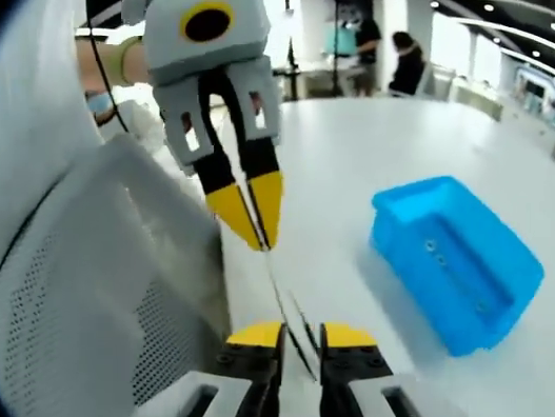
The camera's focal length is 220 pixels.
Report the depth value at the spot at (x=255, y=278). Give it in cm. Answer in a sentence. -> Judging by eye, the spot at (x=255, y=278) is 20.3cm from the camera.
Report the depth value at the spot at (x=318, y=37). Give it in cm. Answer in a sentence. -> Judging by eye, the spot at (x=318, y=37) is 306.0cm from the camera.
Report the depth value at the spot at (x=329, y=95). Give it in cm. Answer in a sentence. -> Judging by eye, the spot at (x=329, y=95) is 239.2cm from the camera.
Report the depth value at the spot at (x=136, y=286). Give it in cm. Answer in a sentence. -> Judging by eye, the spot at (x=136, y=286) is 15.9cm from the camera.
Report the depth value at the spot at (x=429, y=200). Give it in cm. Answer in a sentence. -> Judging by eye, the spot at (x=429, y=200) is 21.0cm from the camera.
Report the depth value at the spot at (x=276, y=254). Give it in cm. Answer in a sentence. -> Judging by eye, the spot at (x=276, y=254) is 22.2cm from the camera.
